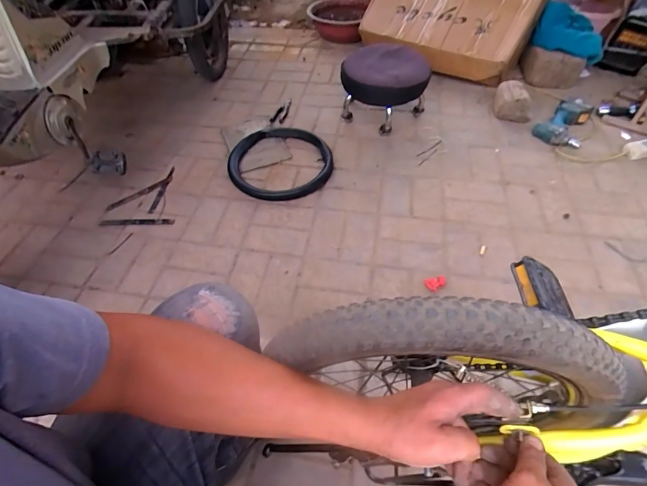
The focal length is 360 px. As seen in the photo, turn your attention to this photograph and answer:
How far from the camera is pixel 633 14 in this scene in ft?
4.515

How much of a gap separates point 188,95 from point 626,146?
1775 mm

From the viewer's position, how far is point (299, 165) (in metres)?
1.273

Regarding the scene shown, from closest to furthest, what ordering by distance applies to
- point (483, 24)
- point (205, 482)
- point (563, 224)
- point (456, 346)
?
point (456, 346) < point (205, 482) < point (563, 224) < point (483, 24)

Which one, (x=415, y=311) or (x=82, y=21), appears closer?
(x=415, y=311)

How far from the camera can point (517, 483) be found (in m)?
0.292

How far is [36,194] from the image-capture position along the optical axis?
1.245m

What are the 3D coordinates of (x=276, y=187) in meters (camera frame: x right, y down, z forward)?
(-0.162, -0.191, 1.237)

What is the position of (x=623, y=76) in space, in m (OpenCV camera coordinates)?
(1.300, -0.719, 1.559)

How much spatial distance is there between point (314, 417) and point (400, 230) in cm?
82.1

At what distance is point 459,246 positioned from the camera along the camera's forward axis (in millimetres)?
1019

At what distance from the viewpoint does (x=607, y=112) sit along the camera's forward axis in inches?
53.62

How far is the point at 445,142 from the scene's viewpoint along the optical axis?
4.314 ft

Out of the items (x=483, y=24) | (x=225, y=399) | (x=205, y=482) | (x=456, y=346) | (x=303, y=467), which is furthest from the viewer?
(x=483, y=24)

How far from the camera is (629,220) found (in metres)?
1.046

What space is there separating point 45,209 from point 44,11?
1.956 ft

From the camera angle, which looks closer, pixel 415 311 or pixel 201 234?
pixel 415 311

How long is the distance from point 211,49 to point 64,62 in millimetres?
645

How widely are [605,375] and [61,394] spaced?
0.422m

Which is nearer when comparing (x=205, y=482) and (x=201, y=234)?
(x=205, y=482)

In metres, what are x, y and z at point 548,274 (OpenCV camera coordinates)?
(0.311, 0.044, 0.500)

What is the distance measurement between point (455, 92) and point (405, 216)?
0.736 metres

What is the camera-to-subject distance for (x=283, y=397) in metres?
0.315
